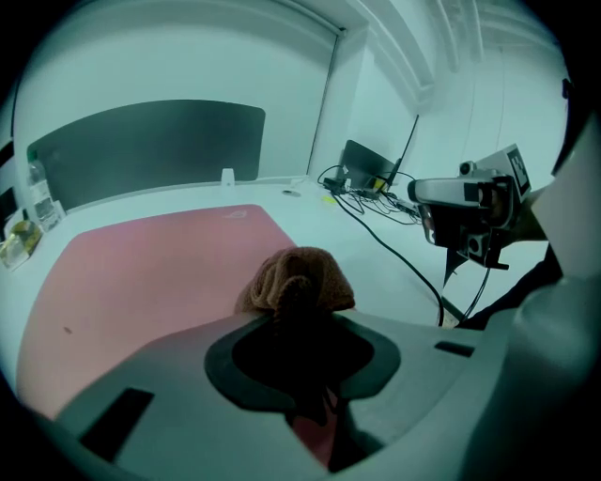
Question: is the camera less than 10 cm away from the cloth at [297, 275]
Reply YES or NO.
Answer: YES

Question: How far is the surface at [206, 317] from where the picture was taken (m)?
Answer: 0.107 m

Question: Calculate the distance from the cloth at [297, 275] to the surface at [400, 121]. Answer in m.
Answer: 1.489 m

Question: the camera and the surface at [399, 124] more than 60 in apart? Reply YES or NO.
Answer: NO

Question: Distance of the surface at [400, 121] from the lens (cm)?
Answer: 81.8 cm

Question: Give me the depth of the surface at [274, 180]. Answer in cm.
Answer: 51.5 cm

